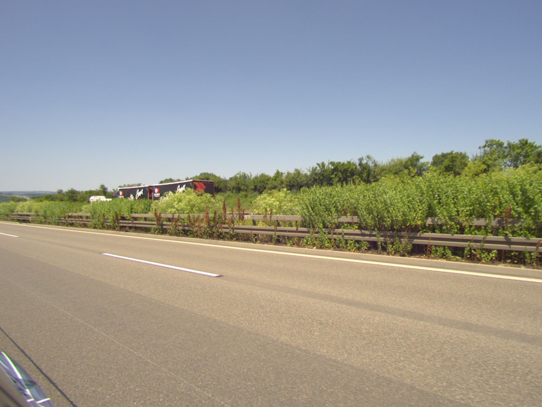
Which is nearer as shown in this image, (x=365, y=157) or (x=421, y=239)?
(x=421, y=239)

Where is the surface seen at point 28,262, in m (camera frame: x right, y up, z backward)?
(-6.97, -1.63, -10.08)

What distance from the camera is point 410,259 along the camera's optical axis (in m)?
8.82

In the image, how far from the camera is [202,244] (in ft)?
48.1

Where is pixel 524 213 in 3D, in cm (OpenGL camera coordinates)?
(583, -21, -757)

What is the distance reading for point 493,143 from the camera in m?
30.6

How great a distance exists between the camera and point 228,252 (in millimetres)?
11974

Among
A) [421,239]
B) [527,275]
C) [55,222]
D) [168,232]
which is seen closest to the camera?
[527,275]

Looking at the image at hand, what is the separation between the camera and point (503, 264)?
7.78m

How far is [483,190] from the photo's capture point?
8.14 metres

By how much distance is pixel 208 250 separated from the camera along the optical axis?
493 inches

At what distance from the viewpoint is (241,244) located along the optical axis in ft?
43.6

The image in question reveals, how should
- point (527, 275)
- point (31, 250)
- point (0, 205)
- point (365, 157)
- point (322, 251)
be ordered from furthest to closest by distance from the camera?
1. point (0, 205)
2. point (365, 157)
3. point (31, 250)
4. point (322, 251)
5. point (527, 275)

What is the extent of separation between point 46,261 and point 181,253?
3.87 meters

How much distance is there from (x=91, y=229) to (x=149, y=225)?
8.44 metres

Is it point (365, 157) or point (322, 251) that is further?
point (365, 157)

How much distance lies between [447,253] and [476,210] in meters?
1.29

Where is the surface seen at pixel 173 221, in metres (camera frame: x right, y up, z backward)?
(-4.83, -0.89, -17.03)

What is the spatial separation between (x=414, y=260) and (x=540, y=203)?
3.05m

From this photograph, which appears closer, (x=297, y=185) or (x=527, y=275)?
(x=527, y=275)

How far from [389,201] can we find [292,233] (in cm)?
376

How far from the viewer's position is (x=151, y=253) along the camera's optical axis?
39.1 ft

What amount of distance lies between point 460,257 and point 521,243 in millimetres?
1342
